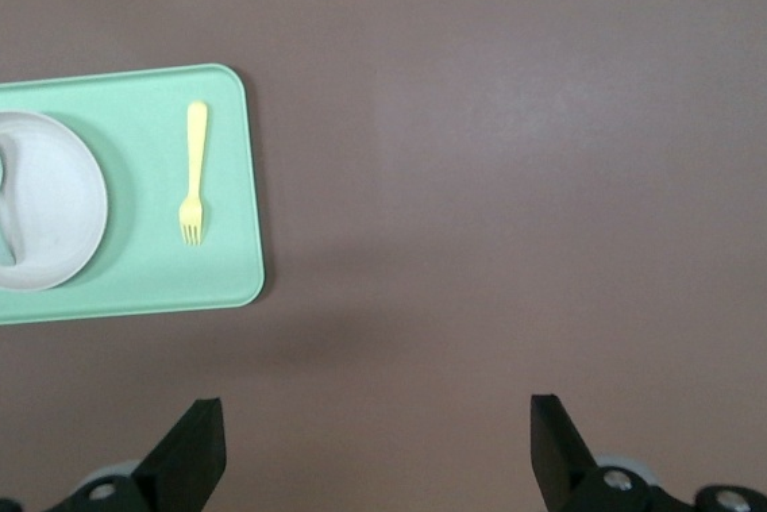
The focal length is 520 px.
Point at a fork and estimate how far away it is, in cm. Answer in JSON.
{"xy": [197, 111], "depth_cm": 56.4}
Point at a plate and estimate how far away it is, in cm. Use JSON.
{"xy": [53, 208], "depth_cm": 57.8}
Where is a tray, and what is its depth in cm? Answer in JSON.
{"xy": [128, 116], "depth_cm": 57.1}
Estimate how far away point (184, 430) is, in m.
0.128
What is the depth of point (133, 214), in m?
0.579
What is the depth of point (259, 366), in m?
0.592
